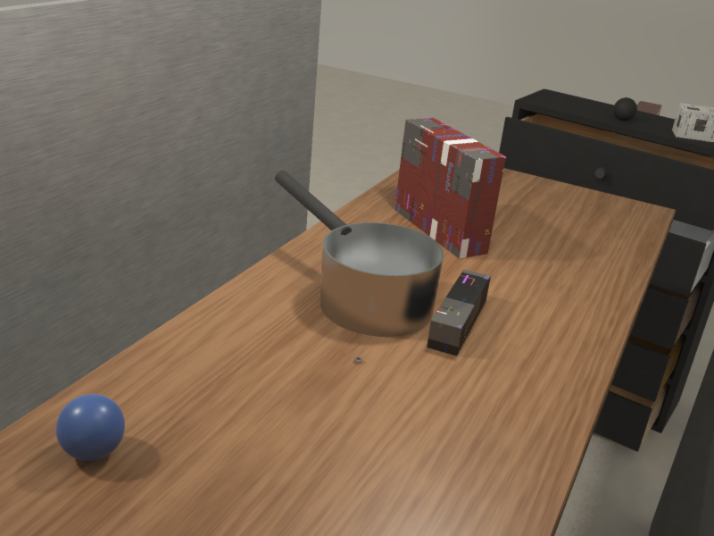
<question>Camera-to-box located at (449, 186) range, in centimeters? Use a full sentence.</question>
<answer>The distance between the lens and the box located at (449, 186) is 129 centimeters.</answer>
<question>How far does the camera sit from the ball located at (90, 427), in centimeters? Use a full sentence.</question>
<answer>From where the picture was taken, the ball located at (90, 427) is about 76 centimeters away.</answer>
<question>camera to the pot located at (377, 254) distance pls
Report lengths in centimeters. Use a full sentence.</question>
<answer>The camera is separated from the pot located at (377, 254) by 118 centimeters.</answer>
<question>From this vantage point, how far off is the point at (388, 291), in centimeters? Use a full sentence.</question>
<answer>The camera is separated from the point at (388, 291) by 102 centimeters.</answer>
<question>Range to the point at (469, 280), in centimeters? Tell me briefly.</question>
<answer>The scene depth at the point at (469, 280) is 113 centimeters.</answer>
<question>Relative to the point at (92, 430), how far back does the point at (355, 280) sit, in centimeters? Use a full sentence.</question>
<answer>Compared with the point at (92, 430), the point at (355, 280) is farther from the lens by 26 centimeters.</answer>
<question>depth from camera for the point at (314, 266)
Report lengths in centimeters. Use a full sentence.</question>
<answer>The image puts the point at (314, 266) at a depth of 122 centimeters.</answer>
